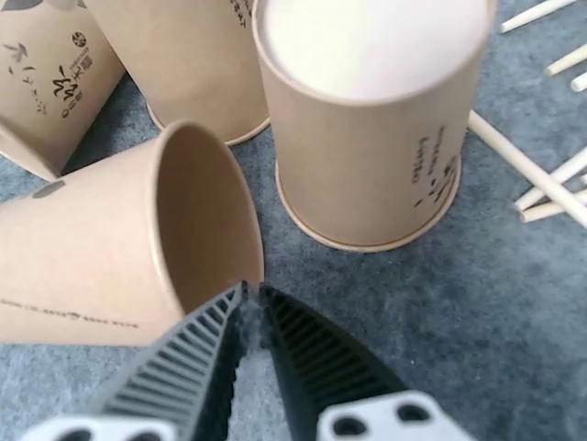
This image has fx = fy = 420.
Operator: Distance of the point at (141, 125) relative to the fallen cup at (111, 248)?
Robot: approx 10.6 centimeters
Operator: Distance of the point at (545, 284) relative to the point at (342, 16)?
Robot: approx 11.0 centimeters
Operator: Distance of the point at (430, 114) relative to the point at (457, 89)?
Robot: approx 0.7 centimeters
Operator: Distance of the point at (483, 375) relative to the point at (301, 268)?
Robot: approx 6.7 centimeters
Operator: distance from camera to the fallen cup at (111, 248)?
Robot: That's 9.6 centimeters.
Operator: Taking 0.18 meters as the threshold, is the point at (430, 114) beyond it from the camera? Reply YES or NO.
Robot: NO
